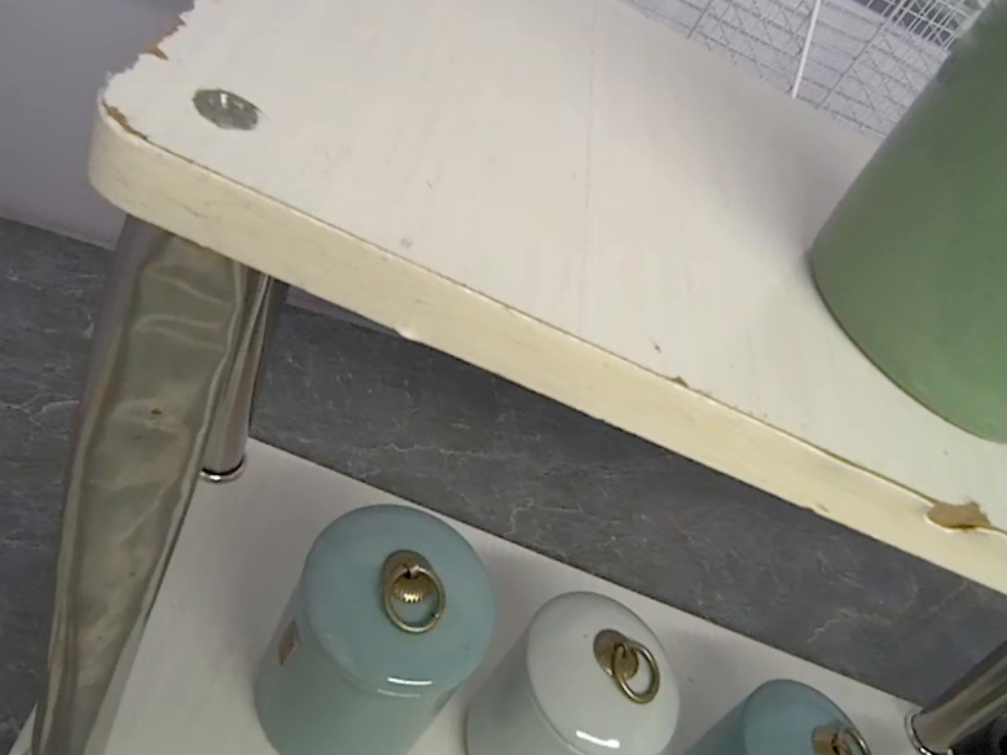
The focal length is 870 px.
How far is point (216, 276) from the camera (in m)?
0.182
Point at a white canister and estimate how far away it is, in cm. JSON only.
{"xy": [574, 718], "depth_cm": 35.5}
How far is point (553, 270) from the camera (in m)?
0.179
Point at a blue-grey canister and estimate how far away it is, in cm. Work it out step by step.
Pixel: (383, 632)
Endpoints: (287, 608), (460, 684)
Span in pixels = √((460 - 287)² + (684 - 608)²) = 189 px
Real span ≈ 7.2 cm
Distance = focal length × real span / span in pixels = 870 × 7.2 / 189 = 33.1 cm
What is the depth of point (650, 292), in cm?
18.9
